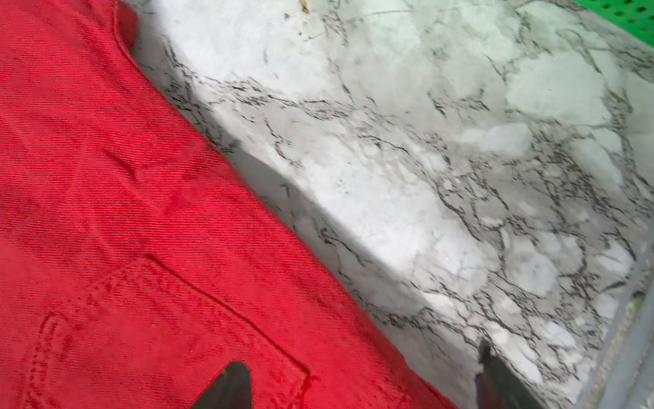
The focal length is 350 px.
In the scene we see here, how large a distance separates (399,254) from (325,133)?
0.078 m

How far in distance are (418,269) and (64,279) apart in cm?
18.9

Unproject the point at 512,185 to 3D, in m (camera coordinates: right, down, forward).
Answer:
(0.106, -0.011, 0.187)

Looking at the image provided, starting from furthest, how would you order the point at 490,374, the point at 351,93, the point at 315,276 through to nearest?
the point at 351,93 → the point at 315,276 → the point at 490,374

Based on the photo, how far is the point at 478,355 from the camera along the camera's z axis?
189 mm

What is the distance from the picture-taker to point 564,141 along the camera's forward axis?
18.3 centimetres

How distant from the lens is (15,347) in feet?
0.672

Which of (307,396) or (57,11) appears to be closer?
(307,396)

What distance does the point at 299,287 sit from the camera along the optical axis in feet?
0.594

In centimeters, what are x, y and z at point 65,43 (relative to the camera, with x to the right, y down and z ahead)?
(-14.7, -8.6, 20.9)

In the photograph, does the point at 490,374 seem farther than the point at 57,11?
No

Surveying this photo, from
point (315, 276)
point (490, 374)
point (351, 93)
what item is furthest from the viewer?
point (351, 93)

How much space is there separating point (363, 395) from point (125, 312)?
0.131 metres

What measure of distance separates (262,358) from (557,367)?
0.160m

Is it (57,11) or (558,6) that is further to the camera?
(57,11)

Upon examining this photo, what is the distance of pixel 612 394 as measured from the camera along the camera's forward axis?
0.195 m

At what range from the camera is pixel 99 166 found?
0.205 m

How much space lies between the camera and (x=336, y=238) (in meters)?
0.201

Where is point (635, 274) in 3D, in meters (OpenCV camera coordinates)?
(0.175, 0.037, 0.181)

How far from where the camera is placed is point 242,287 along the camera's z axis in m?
0.191

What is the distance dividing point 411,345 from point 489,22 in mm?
179

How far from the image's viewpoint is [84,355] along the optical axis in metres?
0.202

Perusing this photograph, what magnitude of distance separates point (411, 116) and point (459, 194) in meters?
0.050
